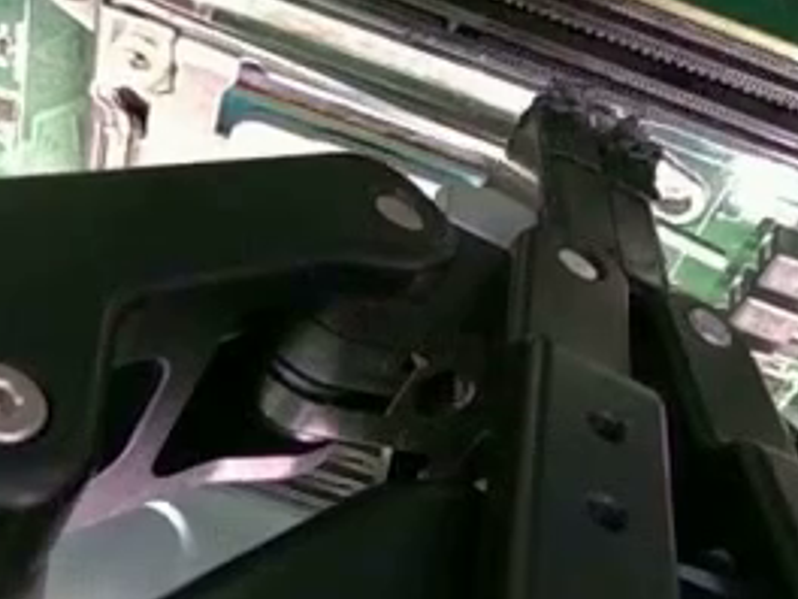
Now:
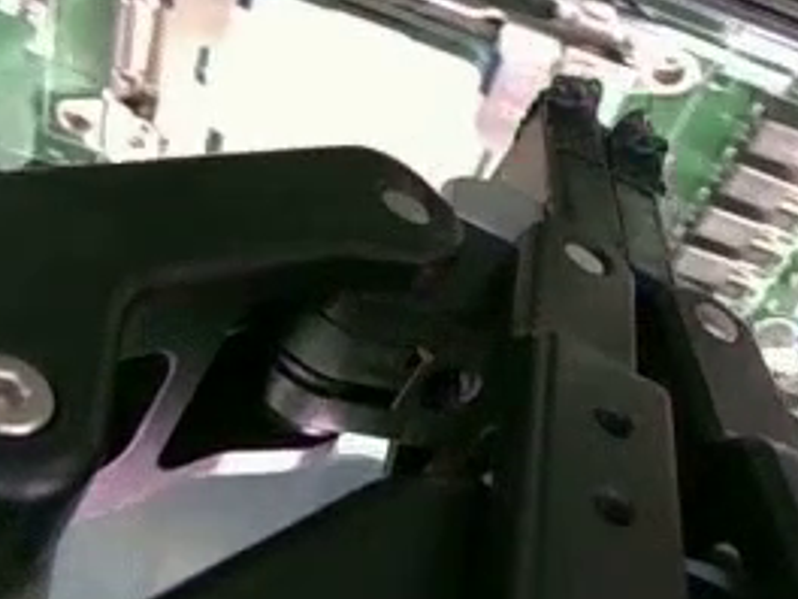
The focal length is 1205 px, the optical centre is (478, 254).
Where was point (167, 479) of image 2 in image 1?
on the gripper
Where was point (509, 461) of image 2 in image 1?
on the gripper
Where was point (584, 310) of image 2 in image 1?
on the gripper
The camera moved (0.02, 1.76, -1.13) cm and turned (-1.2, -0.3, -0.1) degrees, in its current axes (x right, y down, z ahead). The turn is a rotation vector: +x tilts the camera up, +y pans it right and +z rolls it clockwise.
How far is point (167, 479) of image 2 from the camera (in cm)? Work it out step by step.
Match in image 1: it moves with the camera, so can't triangulate
Estimated depth ≈ 10.0 cm
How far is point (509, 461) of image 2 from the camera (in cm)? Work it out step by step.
Match in image 1: it moves with the camera, so can't triangulate
Estimated depth ≈ 8.5 cm
